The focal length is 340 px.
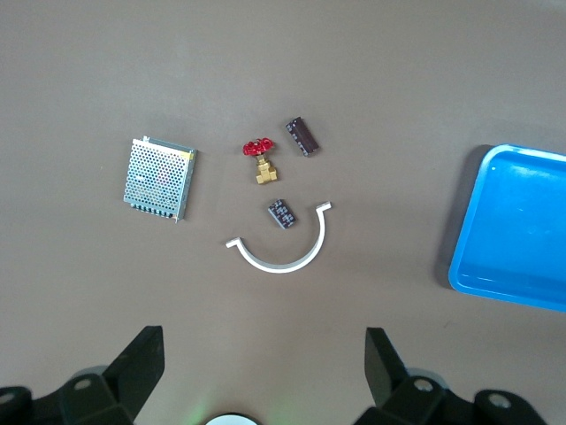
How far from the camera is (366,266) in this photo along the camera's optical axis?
2.084ft

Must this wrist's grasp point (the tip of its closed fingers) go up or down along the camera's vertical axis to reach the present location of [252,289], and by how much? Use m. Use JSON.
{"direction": "down", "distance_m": 0.078}

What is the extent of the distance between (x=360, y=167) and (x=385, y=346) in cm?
49.8

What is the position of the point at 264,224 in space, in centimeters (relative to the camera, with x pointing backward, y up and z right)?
(-62.7, -1.5, -3.8)

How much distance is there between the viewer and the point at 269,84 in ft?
1.901

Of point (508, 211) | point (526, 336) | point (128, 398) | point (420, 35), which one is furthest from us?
point (526, 336)

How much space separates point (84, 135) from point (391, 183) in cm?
55.3

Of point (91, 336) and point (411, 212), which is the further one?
point (91, 336)

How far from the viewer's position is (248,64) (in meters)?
0.574

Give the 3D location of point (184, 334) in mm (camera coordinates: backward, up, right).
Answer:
(-677, -234, -201)

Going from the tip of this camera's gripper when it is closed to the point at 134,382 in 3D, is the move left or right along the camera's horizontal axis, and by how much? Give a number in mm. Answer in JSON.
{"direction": "left", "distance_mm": 44}

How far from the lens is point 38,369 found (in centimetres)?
70.4

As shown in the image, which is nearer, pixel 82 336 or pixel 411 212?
pixel 411 212

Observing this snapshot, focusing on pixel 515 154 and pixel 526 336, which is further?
pixel 526 336

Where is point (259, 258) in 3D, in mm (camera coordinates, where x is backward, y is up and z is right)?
(-640, -78, -49)

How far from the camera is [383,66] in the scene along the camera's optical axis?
0.567 m

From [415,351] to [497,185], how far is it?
1.130ft

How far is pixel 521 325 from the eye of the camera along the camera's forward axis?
25.44 inches

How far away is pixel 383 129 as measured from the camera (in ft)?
1.924

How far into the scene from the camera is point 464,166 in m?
0.593

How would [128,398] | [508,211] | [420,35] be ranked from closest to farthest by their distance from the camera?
[128,398], [420,35], [508,211]

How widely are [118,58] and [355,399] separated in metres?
0.778

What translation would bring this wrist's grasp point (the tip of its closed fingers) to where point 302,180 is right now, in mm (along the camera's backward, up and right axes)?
(-445, 126, 41)

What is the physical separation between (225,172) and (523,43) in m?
0.536

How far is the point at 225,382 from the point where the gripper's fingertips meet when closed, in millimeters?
607

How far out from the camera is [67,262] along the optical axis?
0.657 metres

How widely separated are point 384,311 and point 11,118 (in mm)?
765
